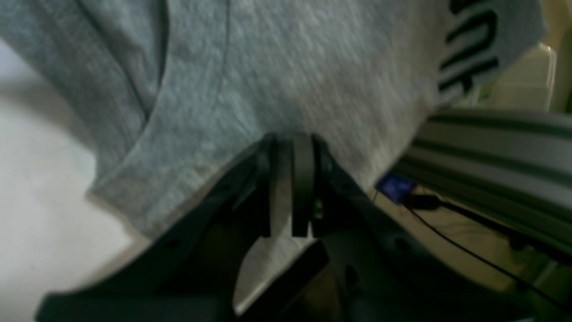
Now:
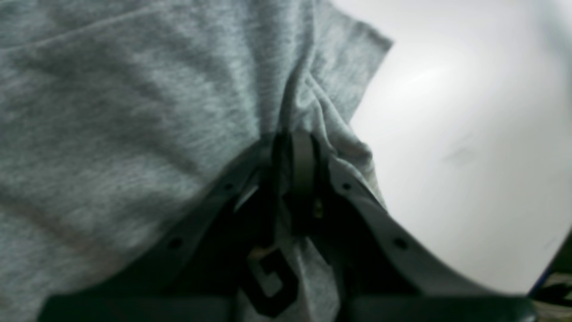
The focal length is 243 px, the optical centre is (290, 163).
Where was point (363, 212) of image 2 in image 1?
on the gripper
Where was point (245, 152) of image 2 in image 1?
moved
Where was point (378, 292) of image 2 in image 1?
on the gripper
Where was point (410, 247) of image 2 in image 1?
on the gripper
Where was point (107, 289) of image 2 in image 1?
on the gripper
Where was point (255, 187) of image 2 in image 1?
on the gripper
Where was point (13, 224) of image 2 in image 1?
out of view
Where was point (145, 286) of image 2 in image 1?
on the gripper
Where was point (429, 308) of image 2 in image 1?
on the gripper
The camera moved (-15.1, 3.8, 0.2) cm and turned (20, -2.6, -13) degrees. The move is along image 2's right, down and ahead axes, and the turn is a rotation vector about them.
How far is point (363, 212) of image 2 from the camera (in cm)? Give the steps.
Match in image 1: it moves with the camera, so can't triangulate
Estimated depth ≈ 7.2 cm
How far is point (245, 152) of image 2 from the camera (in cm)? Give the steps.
Match in image 1: it moved, so can't triangulate
Estimated depth ≈ 10.9 cm
